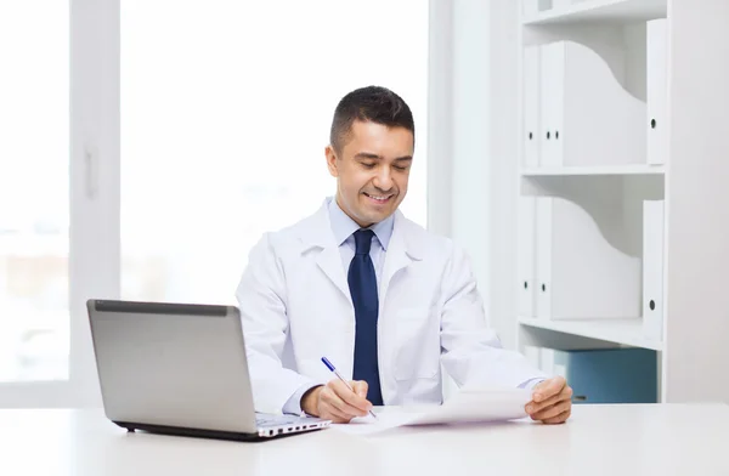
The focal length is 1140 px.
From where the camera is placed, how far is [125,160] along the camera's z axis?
11.2 feet

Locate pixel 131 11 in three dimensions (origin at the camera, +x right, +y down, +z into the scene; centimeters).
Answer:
(-70, -68, 340)

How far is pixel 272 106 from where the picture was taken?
3.55 m

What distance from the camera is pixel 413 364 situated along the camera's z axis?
2375 mm

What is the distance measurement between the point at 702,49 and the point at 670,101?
0.15 meters

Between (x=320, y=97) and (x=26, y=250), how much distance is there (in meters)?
1.01

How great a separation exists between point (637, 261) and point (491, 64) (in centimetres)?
77

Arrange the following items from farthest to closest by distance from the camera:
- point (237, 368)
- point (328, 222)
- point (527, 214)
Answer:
1. point (527, 214)
2. point (328, 222)
3. point (237, 368)

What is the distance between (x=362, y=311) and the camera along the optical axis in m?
2.35

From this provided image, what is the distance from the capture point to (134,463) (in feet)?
5.24

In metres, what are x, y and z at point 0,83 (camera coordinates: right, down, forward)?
(-1.06, -0.45, 3.32)

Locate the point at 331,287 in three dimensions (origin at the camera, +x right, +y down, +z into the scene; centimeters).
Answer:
(-7, 10, 234)

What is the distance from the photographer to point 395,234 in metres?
2.42

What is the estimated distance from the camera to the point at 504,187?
3520mm

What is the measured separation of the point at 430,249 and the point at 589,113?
2.75 feet

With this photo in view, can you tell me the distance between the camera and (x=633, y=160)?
3.06 m

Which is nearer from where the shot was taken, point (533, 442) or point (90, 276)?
point (533, 442)

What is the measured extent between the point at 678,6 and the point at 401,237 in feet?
2.74

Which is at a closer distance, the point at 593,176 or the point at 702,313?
the point at 702,313

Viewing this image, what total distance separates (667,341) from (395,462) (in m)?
1.21

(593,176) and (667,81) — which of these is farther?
(593,176)

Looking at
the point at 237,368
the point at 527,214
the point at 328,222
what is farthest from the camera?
the point at 527,214

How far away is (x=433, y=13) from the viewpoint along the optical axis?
12.1 ft
